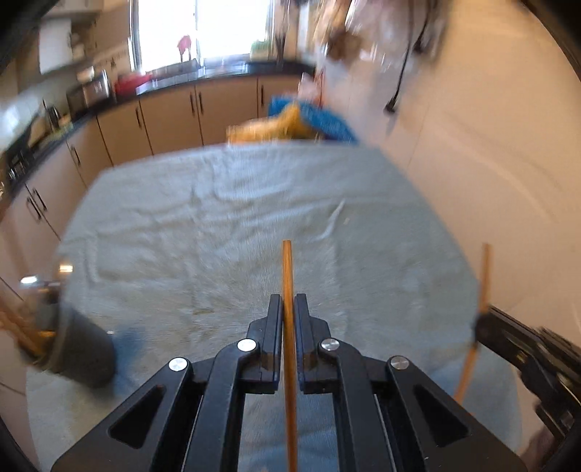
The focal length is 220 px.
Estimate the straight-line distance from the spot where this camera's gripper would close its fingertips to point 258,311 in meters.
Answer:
0.101

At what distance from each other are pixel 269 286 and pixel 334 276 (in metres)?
0.075

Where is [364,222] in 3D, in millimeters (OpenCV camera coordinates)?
(111, -31, 314)

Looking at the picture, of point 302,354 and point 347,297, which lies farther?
point 347,297

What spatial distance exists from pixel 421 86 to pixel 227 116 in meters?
1.127

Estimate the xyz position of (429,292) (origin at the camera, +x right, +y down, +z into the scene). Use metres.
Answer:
(0.182, 0.064, 0.241)

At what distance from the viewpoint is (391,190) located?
374 millimetres

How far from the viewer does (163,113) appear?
40.77 inches

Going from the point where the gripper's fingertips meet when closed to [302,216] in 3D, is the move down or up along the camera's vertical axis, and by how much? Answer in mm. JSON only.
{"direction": "up", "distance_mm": 72}

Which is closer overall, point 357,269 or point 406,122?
point 357,269

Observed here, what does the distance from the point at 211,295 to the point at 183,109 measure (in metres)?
1.316

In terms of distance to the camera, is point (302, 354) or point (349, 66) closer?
point (302, 354)

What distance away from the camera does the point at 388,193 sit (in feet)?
1.204

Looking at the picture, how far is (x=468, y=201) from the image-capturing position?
34.6 centimetres

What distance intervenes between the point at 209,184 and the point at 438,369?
16.61 inches

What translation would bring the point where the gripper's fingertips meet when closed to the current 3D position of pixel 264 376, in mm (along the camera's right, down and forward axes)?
(-8, 12, -63)

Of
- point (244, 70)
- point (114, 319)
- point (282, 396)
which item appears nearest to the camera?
point (282, 396)

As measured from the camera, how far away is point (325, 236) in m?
0.291

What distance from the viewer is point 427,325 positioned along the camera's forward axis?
0.697 ft

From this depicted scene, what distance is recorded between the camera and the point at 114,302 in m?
0.204

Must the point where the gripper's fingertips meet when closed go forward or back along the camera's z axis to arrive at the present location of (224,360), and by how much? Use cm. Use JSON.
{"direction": "back", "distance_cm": 6.2}

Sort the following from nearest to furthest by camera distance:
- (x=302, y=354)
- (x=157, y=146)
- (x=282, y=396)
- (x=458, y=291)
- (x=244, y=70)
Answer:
(x=302, y=354), (x=282, y=396), (x=458, y=291), (x=244, y=70), (x=157, y=146)

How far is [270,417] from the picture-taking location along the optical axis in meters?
0.152

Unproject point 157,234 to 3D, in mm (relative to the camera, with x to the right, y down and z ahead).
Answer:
(-185, -12, 276)

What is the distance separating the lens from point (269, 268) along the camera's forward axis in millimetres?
255

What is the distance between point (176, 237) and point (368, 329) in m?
0.262

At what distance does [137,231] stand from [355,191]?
357mm
